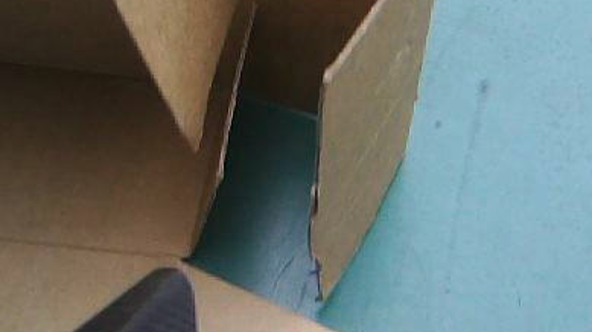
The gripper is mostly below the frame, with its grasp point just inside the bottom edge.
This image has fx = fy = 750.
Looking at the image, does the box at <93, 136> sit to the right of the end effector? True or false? False
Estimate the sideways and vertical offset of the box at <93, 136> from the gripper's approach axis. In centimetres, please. 15.6 to the left, then 7.2 down
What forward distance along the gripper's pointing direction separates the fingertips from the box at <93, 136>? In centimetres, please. 26.2
